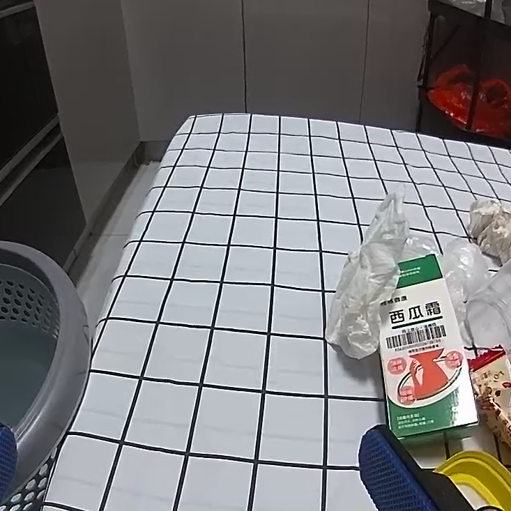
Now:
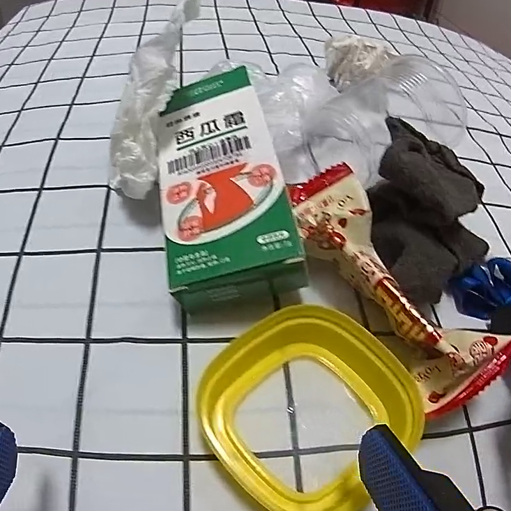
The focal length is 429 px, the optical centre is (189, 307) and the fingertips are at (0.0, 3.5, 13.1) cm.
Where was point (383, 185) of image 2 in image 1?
out of view
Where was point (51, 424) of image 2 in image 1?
out of view
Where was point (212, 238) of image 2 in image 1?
[422, 405]
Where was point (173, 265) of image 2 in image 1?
[396, 421]
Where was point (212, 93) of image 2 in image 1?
[414, 279]
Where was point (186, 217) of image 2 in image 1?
[403, 386]
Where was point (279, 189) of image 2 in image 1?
[465, 372]
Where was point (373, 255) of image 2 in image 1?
out of view
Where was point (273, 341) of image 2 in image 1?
[448, 472]
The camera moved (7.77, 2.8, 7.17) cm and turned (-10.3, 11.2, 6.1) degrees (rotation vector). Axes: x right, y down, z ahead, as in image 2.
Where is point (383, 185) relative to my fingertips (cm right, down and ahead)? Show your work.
Same point in image 1: out of view, so can't triangulate
Depth by eye ≈ 16.8 cm
Right of the camera ≈ 8.5 cm
Down from the camera ≈ -5.3 cm
From the fingertips = (right, down, depth) - fingertips = (8.5, -5.3, 16.8) - (0.0, 3.5, 13.1) = (8.5, -8.8, 3.7) cm
Between the fingers? no
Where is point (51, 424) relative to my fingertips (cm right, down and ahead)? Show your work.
Same point in image 1: out of view, so can't triangulate
Depth by eye ≈ 14.7 cm
Right of the camera ≈ -5.0 cm
Down from the camera ≈ 4.3 cm
From the fingertips = (right, down, depth) - fingertips = (-5.0, 4.3, 14.7) - (0.0, 3.5, 13.1) = (-5.0, 0.8, 1.6) cm
Between the fingers? maybe
